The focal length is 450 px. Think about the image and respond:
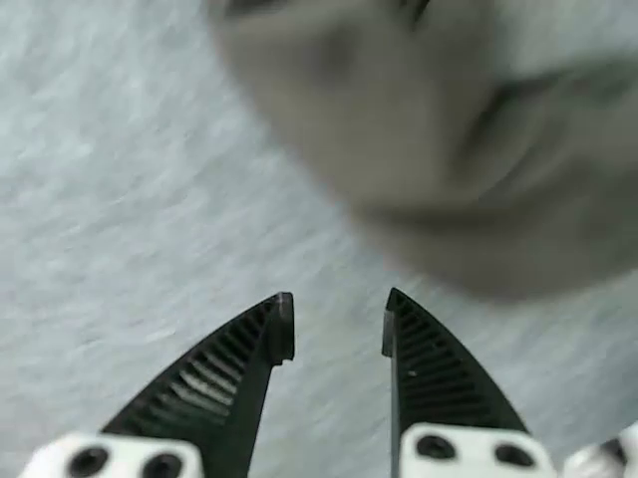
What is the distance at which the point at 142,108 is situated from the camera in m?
0.20

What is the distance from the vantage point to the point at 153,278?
8.85 inches

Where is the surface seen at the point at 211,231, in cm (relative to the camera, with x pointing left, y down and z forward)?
(4.6, -0.2, 21.8)

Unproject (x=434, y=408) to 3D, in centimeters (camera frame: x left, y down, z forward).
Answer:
(-2.4, 3.3, 8.7)

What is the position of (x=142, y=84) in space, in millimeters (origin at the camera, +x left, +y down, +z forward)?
(73, -67, 200)

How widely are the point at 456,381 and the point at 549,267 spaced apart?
0.505 ft

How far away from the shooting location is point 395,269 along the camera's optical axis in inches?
8.82

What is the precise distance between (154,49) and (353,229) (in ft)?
0.39

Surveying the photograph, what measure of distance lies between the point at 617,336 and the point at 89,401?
0.914 feet

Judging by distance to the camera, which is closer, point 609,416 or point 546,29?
point 546,29

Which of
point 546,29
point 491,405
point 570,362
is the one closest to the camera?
point 491,405

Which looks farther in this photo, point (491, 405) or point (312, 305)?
point (312, 305)

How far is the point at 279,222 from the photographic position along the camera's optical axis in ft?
0.71

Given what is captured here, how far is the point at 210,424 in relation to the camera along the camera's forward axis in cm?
8.4

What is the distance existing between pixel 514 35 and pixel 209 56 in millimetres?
131

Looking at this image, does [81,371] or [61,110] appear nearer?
[61,110]

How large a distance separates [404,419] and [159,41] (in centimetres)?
18.1

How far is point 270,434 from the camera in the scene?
25.0 centimetres

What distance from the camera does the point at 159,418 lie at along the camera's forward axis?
0.09 m

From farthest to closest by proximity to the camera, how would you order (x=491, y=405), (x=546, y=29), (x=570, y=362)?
(x=570, y=362) → (x=546, y=29) → (x=491, y=405)

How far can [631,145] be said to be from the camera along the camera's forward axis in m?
0.20

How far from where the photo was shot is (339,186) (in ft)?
0.70

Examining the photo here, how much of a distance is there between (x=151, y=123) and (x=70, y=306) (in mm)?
102
